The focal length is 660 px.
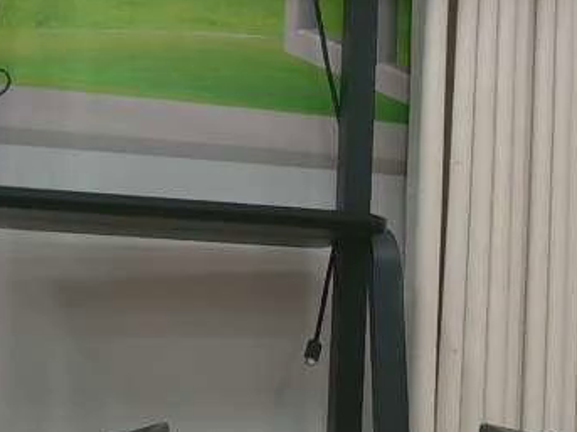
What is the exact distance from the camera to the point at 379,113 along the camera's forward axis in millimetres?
1096

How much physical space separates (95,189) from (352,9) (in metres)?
0.460

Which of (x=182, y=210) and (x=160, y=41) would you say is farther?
(x=160, y=41)

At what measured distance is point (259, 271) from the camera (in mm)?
1025

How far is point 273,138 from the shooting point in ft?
3.452

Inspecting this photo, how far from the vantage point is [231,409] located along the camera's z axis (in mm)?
995

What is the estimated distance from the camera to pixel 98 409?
37.53 inches

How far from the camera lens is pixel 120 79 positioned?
101.1 centimetres

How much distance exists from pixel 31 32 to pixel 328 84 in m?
0.453

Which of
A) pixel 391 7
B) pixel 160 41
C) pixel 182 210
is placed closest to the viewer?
pixel 182 210

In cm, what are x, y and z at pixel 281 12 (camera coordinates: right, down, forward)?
(-1.0, -31.9, 107.6)

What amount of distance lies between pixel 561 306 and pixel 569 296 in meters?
0.021

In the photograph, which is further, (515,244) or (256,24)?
(256,24)

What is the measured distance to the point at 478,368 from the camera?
92.3cm

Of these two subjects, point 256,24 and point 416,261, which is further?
point 256,24

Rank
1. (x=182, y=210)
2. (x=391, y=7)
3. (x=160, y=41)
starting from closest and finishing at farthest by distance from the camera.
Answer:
(x=182, y=210) < (x=160, y=41) < (x=391, y=7)

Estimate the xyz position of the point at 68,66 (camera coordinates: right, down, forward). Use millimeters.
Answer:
(-325, -218, 996)

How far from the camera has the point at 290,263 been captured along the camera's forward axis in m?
1.037

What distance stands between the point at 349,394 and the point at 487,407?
201mm

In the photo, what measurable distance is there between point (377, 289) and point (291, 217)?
15.3 cm

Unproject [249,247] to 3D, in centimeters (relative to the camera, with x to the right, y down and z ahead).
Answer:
(-6.0, 5.2, 102.5)

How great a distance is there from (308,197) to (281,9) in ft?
0.987

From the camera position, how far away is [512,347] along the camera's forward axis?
37.18 inches
